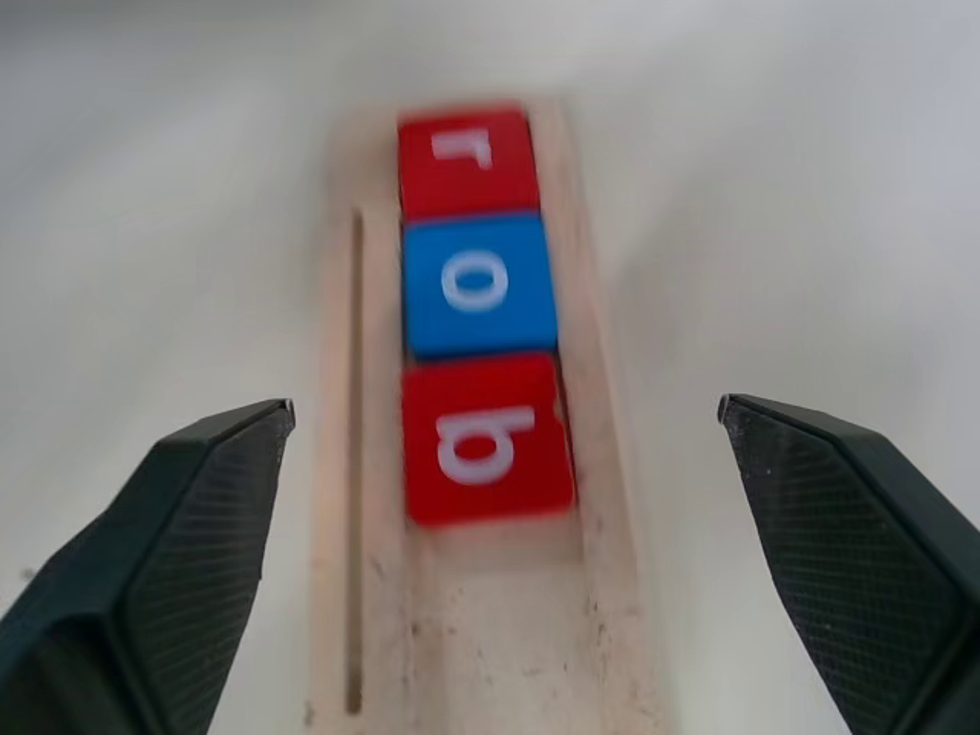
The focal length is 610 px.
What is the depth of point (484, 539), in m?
0.12
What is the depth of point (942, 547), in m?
0.06
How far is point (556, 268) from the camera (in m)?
0.13
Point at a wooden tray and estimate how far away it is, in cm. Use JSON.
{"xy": [501, 628], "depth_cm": 11.4}
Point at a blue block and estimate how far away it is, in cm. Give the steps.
Location: (478, 274)
Opposite edges: (405, 292), (550, 280)
Apparent size = √((550 − 405)² + (292 − 280)²) = 145 px
Actual size ≈ 3.1 cm
Depth = focal length × actual size / apparent size = 610 × 3.1 / 145 = 13.0 cm
